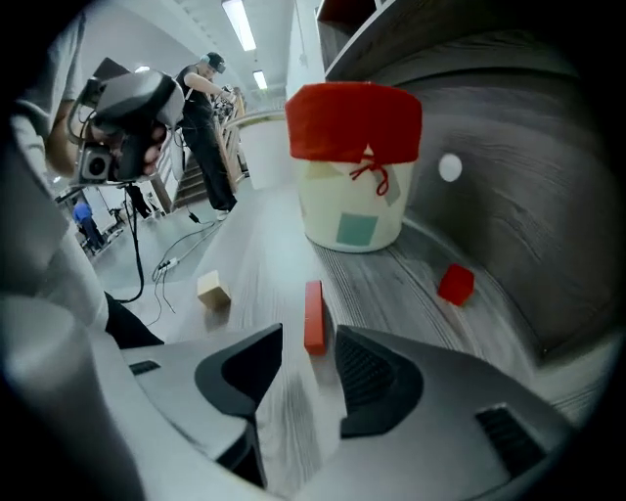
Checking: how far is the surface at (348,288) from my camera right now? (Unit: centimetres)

16.1

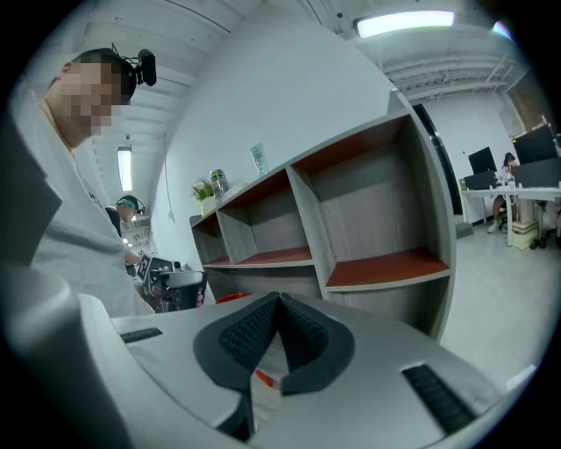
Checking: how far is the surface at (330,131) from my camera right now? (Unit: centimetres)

31.5

